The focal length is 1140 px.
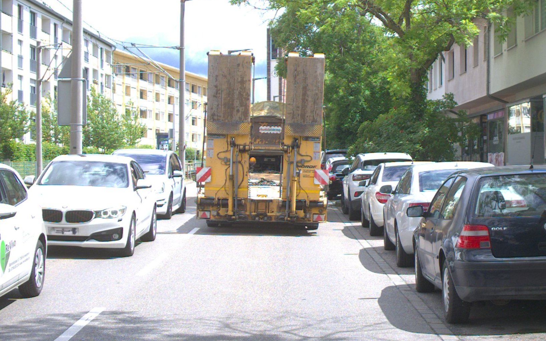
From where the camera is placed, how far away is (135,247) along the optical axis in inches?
659

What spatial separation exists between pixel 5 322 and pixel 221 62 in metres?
11.7

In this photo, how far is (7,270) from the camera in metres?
10.2

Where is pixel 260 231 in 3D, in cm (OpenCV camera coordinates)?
(-25, 124, 2329)

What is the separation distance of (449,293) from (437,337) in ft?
4.12

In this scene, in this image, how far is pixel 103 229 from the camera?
1636cm

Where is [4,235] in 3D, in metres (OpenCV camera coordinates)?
(-2.40, 0.58, 10.22)

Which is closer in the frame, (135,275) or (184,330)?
(184,330)

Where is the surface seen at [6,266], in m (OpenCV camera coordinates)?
(-2.38, 0.85, 10.23)

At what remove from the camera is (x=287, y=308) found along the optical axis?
11.9 meters

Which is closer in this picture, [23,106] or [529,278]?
[529,278]

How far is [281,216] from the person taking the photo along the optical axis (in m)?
21.7

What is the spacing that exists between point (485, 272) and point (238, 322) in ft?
7.84

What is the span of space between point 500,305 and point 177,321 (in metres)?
2.99

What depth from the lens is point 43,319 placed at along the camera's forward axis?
35.1ft

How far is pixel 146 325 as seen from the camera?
10423 millimetres

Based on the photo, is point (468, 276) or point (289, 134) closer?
point (468, 276)

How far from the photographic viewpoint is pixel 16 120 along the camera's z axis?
73.0 meters

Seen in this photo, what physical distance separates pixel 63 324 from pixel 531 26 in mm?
26937

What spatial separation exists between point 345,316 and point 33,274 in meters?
3.12

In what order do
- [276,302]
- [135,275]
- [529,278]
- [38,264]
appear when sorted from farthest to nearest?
[135,275] > [276,302] > [38,264] > [529,278]

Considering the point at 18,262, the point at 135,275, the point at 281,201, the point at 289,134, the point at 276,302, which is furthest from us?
the point at 289,134

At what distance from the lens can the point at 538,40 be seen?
3399 cm
